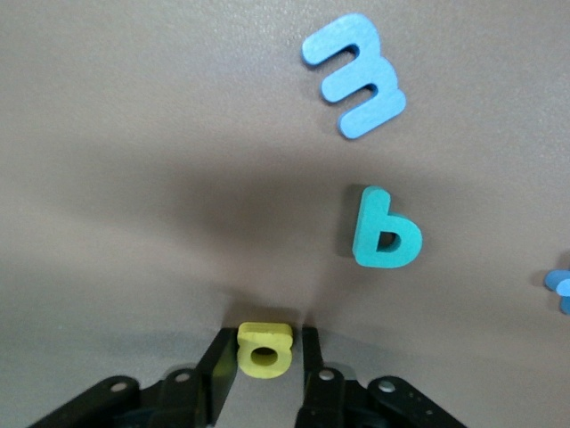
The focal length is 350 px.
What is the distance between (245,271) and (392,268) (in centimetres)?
6.2

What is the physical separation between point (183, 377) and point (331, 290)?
0.067 metres

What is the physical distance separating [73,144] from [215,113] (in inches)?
2.11

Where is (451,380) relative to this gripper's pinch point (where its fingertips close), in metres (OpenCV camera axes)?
(0.089, 0.016, 0.001)

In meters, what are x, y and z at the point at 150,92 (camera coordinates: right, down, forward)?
(-0.048, -0.044, 0.120)

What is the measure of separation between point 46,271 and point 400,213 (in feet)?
0.481

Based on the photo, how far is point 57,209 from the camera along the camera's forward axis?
5.25 inches

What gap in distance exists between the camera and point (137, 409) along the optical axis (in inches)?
4.17

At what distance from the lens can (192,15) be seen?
4.45 inches

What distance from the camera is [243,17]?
0.372 feet

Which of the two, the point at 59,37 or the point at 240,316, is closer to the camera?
the point at 59,37

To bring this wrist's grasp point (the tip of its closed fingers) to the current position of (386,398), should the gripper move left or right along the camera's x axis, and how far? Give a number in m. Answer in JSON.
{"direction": "right", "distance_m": 0.040}

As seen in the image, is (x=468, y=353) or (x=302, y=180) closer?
(x=302, y=180)

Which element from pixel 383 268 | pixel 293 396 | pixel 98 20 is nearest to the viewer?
pixel 98 20

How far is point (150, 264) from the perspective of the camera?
14.2 cm

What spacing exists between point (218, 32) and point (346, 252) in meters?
0.094

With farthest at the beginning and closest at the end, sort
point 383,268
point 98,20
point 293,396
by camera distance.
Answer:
1. point 293,396
2. point 383,268
3. point 98,20

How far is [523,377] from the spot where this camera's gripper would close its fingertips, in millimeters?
125

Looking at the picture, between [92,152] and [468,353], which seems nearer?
[92,152]

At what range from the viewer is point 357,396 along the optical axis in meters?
0.113

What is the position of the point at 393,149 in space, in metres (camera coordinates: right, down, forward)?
(0.039, -0.026, 0.129)

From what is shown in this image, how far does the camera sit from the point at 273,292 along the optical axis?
0.147m

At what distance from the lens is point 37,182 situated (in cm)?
13.0

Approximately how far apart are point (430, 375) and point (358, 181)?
10.3 centimetres

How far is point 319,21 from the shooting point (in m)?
0.114

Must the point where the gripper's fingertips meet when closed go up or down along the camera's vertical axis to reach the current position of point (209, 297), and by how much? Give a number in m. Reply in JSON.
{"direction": "up", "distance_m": 0.028}

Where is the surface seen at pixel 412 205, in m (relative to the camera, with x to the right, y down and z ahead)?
(0.049, -0.005, 0.136)
